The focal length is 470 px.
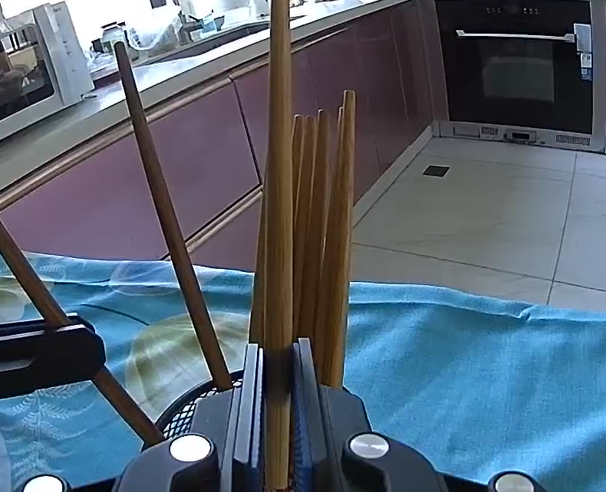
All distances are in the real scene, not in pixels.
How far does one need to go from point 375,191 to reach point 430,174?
33.1 cm

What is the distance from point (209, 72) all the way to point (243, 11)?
976 mm

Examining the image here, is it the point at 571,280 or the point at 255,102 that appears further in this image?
the point at 571,280

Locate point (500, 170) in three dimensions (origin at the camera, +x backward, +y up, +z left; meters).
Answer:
(-1.992, 0.339, -0.900)

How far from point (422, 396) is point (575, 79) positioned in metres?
2.121

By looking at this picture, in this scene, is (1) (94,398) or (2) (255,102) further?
(2) (255,102)

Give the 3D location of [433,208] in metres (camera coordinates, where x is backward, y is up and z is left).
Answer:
(-1.843, 0.148, -0.523)

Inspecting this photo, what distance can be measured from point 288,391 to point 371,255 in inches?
62.13

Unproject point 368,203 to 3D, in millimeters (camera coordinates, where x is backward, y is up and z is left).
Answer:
(-1907, 172, -268)

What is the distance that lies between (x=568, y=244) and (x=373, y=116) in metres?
0.895

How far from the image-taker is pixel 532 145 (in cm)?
213.1

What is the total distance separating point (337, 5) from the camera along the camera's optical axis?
5.667 feet

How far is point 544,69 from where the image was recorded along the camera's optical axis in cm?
188.1

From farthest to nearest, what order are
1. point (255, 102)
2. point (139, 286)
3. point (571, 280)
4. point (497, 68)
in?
point (497, 68)
point (571, 280)
point (255, 102)
point (139, 286)

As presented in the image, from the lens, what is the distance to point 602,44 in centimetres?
163.5

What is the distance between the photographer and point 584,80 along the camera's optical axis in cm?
178.8

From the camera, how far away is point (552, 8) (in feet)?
5.527

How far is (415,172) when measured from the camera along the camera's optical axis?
212.5cm

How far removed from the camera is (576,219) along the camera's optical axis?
5.184 feet

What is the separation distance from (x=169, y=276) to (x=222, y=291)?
0.210 ft

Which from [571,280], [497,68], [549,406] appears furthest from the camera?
[497,68]

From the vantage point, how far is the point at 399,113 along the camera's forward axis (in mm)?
2010

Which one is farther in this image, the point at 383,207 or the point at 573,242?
the point at 383,207
